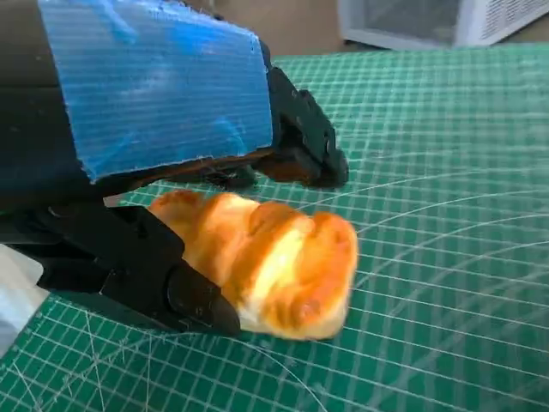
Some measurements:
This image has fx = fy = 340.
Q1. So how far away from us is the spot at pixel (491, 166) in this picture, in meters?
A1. Maybe 0.188 m.

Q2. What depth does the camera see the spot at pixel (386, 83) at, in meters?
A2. 0.257 m, roughly.

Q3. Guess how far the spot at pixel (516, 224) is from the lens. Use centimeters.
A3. The camera is 16.3 cm from the spot at pixel (516, 224).

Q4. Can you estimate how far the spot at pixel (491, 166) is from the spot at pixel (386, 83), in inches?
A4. About 4.2 in, straight-line.

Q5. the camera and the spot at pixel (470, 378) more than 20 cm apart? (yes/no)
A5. no

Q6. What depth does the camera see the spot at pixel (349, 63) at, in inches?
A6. I'd estimate 11.2 in.

